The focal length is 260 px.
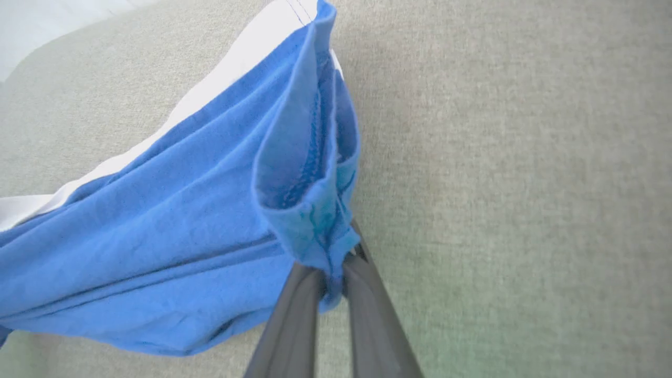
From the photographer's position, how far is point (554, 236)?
0.342 ft

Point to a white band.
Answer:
(198,98)

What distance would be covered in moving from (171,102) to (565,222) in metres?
0.264

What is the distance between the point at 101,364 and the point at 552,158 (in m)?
0.279

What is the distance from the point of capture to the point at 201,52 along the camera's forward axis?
218 mm

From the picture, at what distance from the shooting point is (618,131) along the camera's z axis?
10.9 centimetres

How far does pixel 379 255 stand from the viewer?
0.121 m

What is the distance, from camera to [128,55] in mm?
262

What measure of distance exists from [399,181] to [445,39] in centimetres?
9.5

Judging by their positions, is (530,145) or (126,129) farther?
(126,129)

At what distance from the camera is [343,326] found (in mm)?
117

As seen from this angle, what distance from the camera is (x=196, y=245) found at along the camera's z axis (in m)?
0.126

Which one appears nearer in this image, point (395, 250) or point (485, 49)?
point (395, 250)

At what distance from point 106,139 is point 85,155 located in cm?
2.6

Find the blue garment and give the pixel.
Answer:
(157, 226)

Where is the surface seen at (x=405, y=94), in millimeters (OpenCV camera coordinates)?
(39, -64, 144)

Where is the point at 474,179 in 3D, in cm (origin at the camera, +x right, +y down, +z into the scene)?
(6.4, -1.4, 11.9)

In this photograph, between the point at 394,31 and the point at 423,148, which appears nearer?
the point at 423,148

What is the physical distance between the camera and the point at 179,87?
0.207 meters
